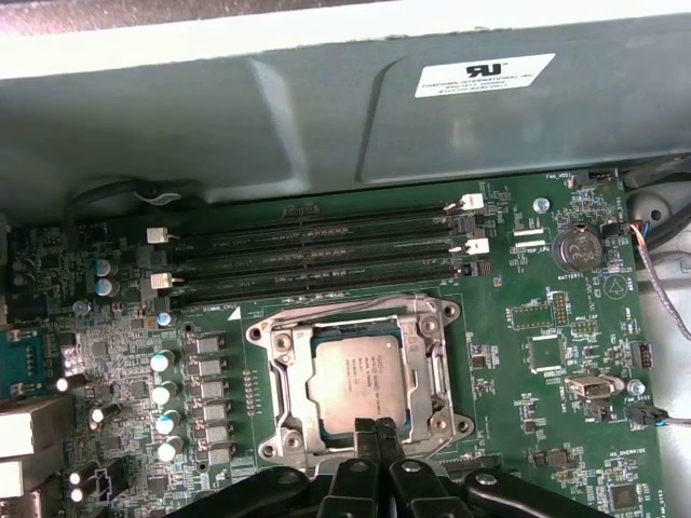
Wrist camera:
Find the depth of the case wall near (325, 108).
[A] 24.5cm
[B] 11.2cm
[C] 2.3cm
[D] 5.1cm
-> B
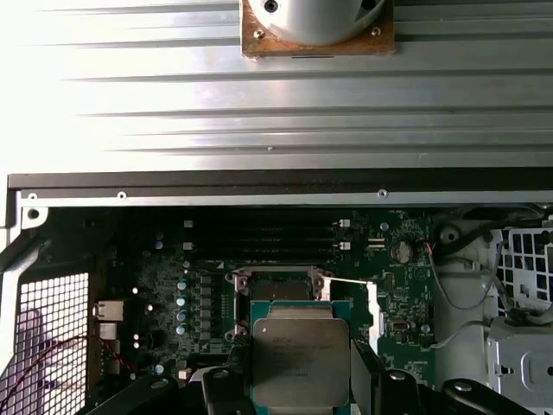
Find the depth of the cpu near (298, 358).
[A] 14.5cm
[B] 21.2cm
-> A
